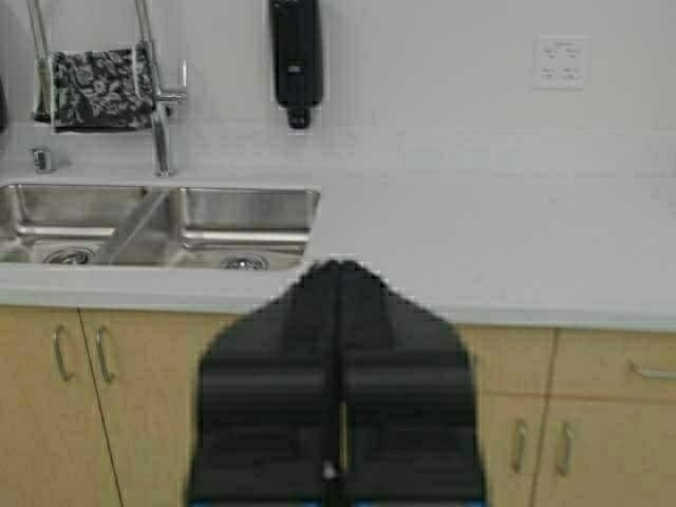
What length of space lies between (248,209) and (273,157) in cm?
14.0

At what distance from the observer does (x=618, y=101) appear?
1411 millimetres

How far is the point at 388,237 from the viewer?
1196 mm

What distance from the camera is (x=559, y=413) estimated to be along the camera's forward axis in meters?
1.085

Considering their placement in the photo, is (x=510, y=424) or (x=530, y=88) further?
(x=530, y=88)

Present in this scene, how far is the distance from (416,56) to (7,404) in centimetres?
100.2

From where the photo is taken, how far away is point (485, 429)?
109.1 centimetres

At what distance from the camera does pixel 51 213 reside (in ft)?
4.838

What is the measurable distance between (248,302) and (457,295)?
31.0 centimetres

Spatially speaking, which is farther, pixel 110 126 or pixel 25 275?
pixel 110 126

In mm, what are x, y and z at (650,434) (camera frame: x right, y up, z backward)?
(448, -313, -1090)

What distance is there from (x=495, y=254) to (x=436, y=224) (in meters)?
0.146

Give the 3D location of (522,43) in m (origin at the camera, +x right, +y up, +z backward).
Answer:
(0.307, 0.396, -1.373)

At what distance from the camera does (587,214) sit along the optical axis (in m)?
1.279

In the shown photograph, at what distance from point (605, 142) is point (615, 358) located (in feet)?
1.909

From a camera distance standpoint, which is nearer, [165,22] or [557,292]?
[557,292]

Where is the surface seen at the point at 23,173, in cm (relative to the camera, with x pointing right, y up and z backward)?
(-76.1, 14.6, -149.2)

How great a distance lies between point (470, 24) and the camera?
53.61 inches

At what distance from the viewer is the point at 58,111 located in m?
1.301

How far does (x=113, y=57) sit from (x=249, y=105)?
28.3cm

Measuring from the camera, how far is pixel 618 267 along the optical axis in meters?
1.093
